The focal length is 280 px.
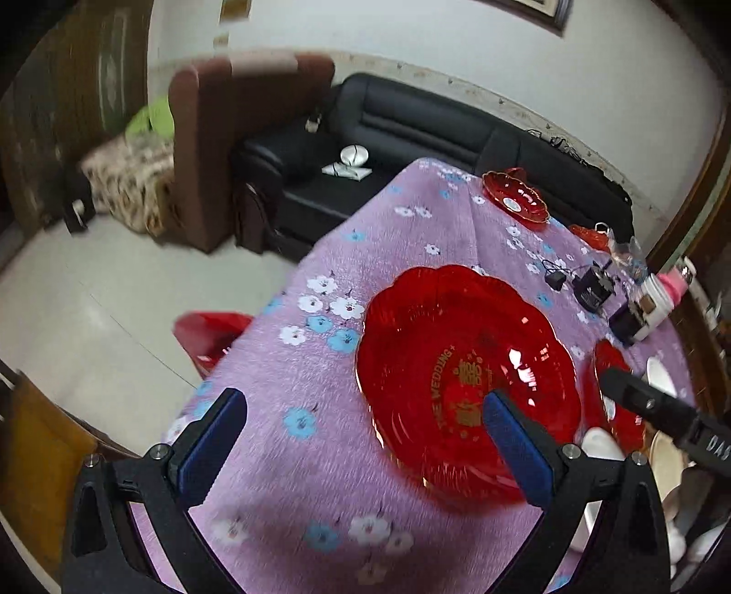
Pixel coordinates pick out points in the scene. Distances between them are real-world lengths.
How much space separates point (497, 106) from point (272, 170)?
1.215m

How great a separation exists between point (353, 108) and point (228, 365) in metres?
1.421

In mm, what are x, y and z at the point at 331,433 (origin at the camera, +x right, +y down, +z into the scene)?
(-23, 85, 176)

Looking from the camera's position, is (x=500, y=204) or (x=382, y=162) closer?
(x=500, y=204)

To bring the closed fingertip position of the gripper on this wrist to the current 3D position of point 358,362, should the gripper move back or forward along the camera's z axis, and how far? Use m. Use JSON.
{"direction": "forward", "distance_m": 0.040}

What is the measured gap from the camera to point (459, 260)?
0.331m

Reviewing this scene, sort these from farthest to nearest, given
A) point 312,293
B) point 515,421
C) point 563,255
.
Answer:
point 563,255 > point 312,293 > point 515,421

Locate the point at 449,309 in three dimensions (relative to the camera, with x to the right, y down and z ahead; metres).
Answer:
(0.078, 0.001, 0.252)

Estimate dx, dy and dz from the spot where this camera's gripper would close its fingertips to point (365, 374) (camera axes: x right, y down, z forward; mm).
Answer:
(1, 8, 44)

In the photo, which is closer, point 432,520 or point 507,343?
point 432,520

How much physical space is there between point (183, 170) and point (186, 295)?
1.792 feet

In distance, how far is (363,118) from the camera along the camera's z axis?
1.180 m

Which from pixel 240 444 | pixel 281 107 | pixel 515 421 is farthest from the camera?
pixel 281 107

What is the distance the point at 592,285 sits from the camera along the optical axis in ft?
1.092

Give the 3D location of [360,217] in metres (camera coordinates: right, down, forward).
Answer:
(-0.006, -0.111, 0.337)

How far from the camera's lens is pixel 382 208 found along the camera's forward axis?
0.358 meters

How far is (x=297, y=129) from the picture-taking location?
1.104 m

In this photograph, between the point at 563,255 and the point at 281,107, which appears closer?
the point at 563,255

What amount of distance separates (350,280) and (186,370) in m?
0.942

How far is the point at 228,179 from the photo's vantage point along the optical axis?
1.041 m

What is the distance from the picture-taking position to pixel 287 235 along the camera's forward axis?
1.163 meters

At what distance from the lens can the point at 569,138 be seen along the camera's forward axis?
103.6 cm

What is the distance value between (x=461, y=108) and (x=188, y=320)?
1.476 m

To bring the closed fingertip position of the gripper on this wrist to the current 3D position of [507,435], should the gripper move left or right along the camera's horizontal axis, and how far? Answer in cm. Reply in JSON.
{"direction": "right", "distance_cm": 5.1}

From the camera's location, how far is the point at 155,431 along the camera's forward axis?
71.3 cm

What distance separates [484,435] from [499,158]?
132.2cm

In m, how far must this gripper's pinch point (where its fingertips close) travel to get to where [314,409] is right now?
0.072
